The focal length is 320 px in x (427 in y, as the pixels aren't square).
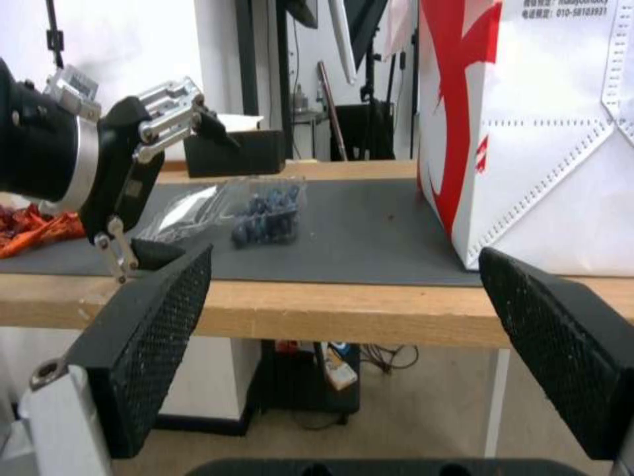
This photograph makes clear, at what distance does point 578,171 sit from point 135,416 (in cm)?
31.0

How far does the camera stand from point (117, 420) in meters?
0.07

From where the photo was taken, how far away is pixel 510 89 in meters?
0.24

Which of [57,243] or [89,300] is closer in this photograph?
[89,300]

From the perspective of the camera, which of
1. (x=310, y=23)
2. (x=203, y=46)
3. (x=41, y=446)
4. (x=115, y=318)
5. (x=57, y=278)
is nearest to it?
(x=41, y=446)

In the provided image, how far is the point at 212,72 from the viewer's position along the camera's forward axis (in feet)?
3.06

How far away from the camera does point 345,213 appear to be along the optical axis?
0.46 meters

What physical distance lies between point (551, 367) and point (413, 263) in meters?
0.22

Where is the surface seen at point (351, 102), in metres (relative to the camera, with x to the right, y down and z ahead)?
(0.291, -0.905, 2.807)

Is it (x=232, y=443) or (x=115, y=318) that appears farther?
(x=232, y=443)

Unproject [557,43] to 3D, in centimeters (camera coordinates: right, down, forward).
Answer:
(17.6, -10.8, 23.2)

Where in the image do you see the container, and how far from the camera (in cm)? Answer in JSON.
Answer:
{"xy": [268, 211], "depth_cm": 35.7}

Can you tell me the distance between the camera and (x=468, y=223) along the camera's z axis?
271mm

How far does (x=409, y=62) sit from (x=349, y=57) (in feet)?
4.88

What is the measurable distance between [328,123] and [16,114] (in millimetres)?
2614

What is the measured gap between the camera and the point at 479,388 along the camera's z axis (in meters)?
1.32

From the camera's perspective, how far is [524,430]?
1137 mm

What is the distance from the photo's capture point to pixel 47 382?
6.3 cm
